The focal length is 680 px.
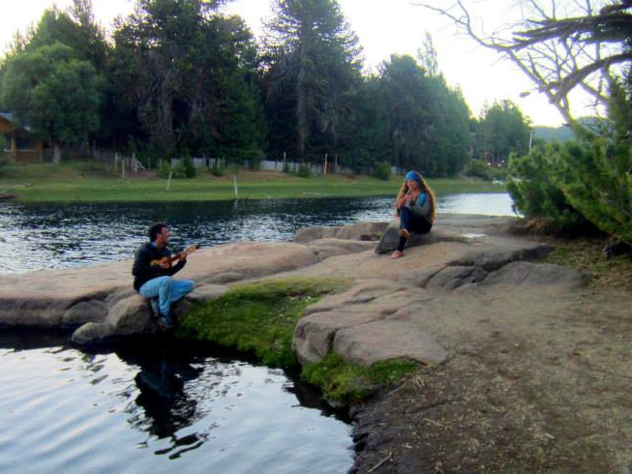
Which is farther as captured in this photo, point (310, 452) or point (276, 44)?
point (276, 44)

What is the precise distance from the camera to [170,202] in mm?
46840

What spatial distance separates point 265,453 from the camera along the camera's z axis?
23.2 feet

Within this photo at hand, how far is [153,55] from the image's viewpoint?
63.3m

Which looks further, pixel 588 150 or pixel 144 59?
pixel 144 59

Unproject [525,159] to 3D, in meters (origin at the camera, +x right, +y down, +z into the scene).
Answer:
(4.91, -1.83, 16.23)

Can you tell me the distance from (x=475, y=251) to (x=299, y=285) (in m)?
3.26

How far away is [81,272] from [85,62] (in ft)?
181

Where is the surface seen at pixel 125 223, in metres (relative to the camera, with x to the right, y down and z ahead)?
(-9.29, -0.64, 32.89)

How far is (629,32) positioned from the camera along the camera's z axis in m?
13.4

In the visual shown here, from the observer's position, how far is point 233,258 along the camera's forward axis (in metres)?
14.9

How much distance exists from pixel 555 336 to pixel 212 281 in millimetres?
6740

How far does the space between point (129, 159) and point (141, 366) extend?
57.8m

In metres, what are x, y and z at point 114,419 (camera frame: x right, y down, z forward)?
(-2.42, 2.19, 8.11)

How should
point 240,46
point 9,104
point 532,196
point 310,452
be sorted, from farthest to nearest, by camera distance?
1. point 240,46
2. point 9,104
3. point 532,196
4. point 310,452

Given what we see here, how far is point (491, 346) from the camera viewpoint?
8.26m

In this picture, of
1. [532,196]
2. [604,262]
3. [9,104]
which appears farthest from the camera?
[9,104]

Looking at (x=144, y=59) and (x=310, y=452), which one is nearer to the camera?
(x=310, y=452)

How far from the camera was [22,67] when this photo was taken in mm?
62326

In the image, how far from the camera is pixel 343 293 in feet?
36.7

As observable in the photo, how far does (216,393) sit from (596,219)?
22.3 feet

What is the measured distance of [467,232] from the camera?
15.9 m

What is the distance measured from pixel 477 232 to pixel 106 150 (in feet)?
205
